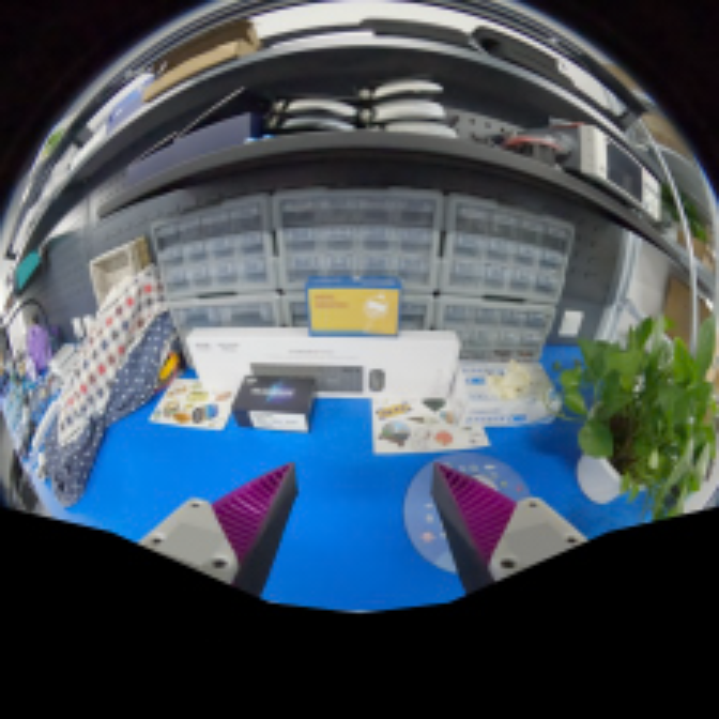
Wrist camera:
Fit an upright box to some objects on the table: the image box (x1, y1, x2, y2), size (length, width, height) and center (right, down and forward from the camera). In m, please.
1. black small box: [231, 376, 318, 433]; [0.146, 0.083, 0.053]; [-0.152, 0.087, 0.496] m

